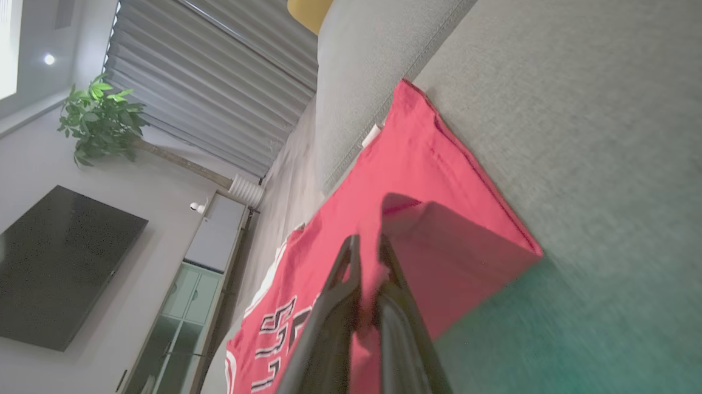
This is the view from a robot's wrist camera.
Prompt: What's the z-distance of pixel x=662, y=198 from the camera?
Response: It's roughly 9.4 centimetres from the lens.

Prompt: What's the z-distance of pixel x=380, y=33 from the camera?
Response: It's roughly 60.7 centimetres from the lens.

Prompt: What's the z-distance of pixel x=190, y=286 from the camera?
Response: It's roughly 215.7 centimetres from the lens.

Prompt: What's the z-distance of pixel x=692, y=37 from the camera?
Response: It's roughly 10.8 centimetres from the lens.

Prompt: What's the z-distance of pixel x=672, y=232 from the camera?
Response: It's roughly 8.9 centimetres from the lens.

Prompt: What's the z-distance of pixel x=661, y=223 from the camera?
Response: It's roughly 9.2 centimetres from the lens.

